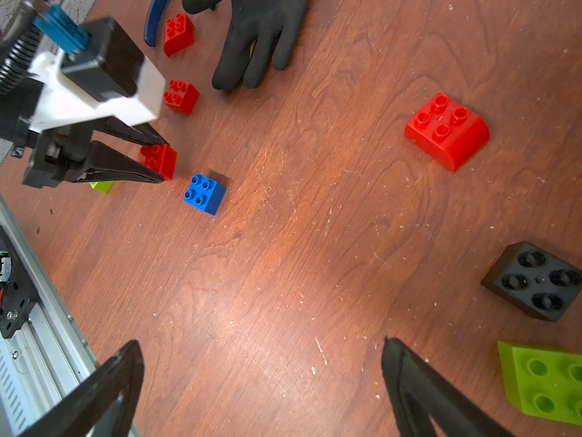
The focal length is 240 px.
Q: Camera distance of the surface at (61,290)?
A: 11.9 inches
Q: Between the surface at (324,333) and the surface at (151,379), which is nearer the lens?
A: The surface at (324,333)
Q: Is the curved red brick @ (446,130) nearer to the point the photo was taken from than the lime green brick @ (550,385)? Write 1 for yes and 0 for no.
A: 0
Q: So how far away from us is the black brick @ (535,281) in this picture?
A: 6.4 inches
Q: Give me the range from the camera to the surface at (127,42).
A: 5.3 inches
